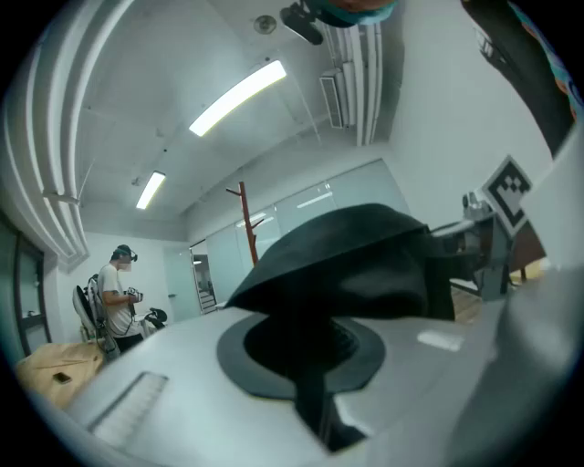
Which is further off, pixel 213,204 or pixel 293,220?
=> Pixel 213,204.
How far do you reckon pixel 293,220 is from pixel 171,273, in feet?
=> 11.8 ft.
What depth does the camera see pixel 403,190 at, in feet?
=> 6.3 ft.
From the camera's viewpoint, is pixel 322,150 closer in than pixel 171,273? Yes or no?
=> Yes.
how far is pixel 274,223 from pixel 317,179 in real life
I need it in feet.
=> 3.9 ft.
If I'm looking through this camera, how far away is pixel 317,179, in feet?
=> 8.2 ft.
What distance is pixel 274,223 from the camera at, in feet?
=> 8.8 ft.
